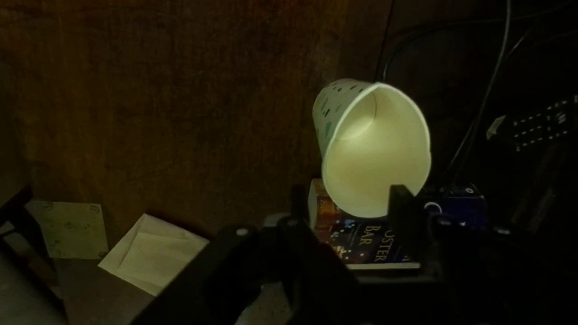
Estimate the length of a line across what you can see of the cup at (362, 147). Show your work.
Physical size ≈ 7.2 cm
Endpoints: (321, 154), (429, 137)
Size in the image = √((429 − 321)² + (154 − 137)²) = 109 px
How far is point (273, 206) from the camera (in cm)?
37.2
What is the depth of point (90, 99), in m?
0.298
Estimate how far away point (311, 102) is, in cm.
31.8
